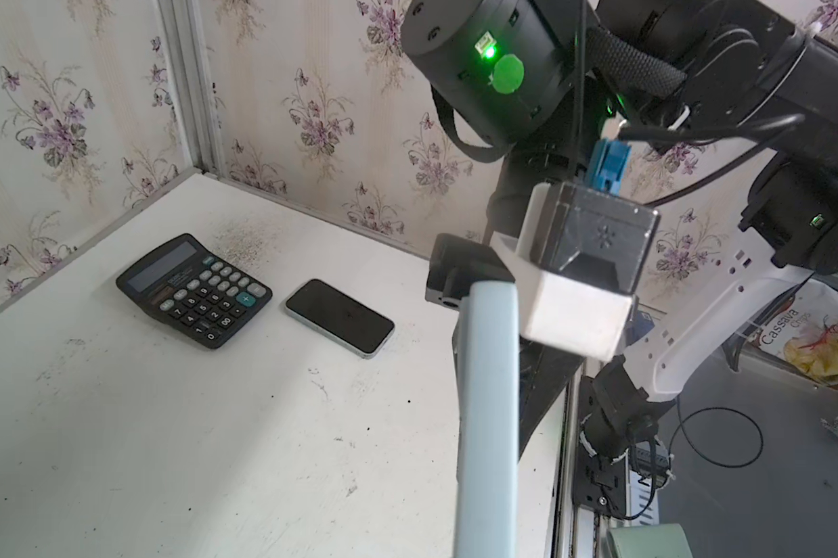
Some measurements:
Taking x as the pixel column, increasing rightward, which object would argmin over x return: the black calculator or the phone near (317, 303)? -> the black calculator
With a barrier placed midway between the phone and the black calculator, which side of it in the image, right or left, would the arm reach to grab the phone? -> right
